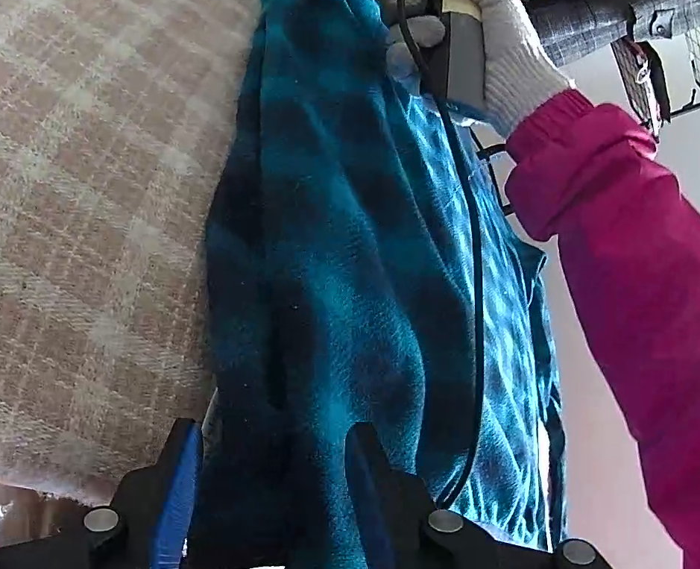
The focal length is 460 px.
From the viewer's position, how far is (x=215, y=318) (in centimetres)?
16.5

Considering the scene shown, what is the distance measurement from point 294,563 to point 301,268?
10.8 centimetres

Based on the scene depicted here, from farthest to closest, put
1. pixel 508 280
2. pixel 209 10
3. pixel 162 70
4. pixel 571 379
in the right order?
pixel 571 379, pixel 508 280, pixel 209 10, pixel 162 70

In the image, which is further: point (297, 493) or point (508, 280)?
point (508, 280)

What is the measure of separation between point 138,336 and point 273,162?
0.324 ft

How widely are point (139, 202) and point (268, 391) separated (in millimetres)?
87

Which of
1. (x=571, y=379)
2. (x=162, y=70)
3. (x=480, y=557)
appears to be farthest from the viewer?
(x=571, y=379)

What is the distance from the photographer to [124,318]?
141 mm

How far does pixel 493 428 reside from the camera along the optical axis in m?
0.29

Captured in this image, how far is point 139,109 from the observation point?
0.578 feet

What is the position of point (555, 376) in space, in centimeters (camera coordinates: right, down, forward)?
(36.4, 15.1, 73.3)

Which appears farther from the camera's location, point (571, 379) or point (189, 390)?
point (571, 379)

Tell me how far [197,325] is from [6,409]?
79 millimetres

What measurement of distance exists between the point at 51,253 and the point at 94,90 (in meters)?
0.08

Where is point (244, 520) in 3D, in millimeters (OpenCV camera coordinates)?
(-33, 79, 136)

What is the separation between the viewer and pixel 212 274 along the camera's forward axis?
0.571 feet

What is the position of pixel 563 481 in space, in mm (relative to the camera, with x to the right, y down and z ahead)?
(352, 299, 625)

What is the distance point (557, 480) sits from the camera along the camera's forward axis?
622 mm

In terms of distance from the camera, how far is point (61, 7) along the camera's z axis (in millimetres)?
155

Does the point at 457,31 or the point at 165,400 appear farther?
the point at 457,31

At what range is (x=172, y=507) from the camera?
7.9 cm

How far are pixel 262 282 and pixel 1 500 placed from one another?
1.185 ft

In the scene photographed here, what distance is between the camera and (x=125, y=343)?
0.14m
